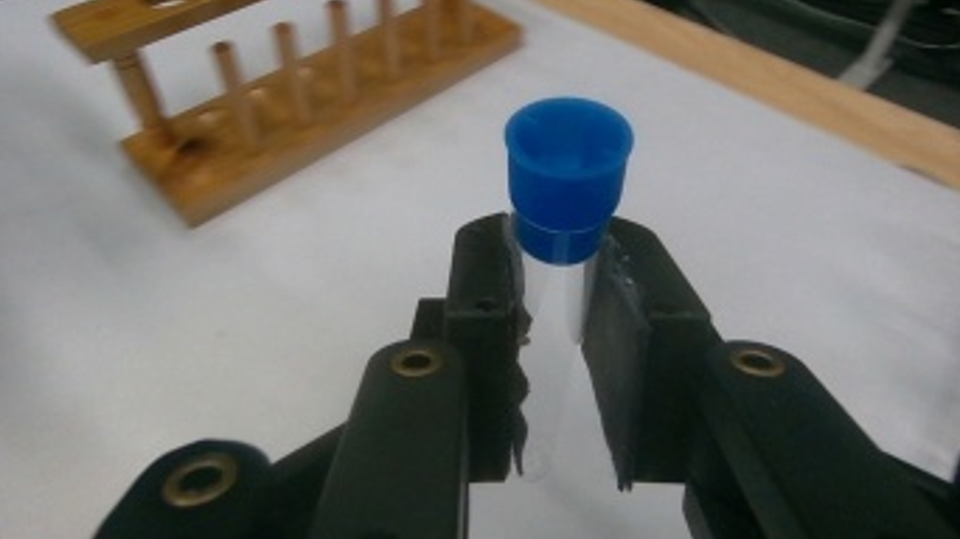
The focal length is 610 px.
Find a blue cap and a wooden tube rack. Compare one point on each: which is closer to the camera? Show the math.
Blue cap: pixel (568, 175), depth ≈ 6.4 cm
Wooden tube rack: pixel (298, 82), depth ≈ 29.9 cm
Depths: 6.4 < 29.9
Answer: blue cap
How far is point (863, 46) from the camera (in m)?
1.642
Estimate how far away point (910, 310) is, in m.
0.271
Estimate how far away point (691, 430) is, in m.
0.077
